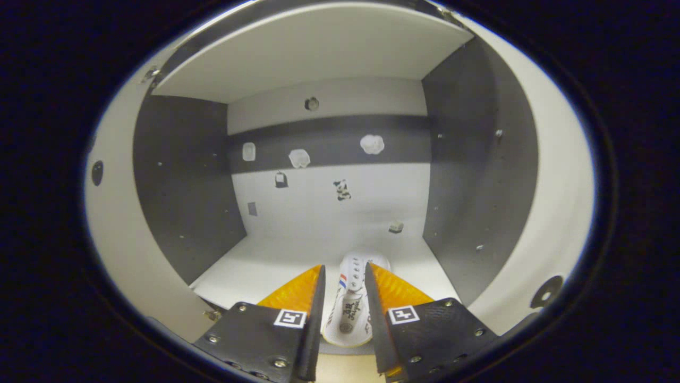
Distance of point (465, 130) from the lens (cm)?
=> 17.8cm
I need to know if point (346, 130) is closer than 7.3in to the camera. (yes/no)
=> no
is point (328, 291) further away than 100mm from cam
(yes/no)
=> yes
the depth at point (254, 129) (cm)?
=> 33.6cm
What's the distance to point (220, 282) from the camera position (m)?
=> 0.238m
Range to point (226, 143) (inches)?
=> 13.7in
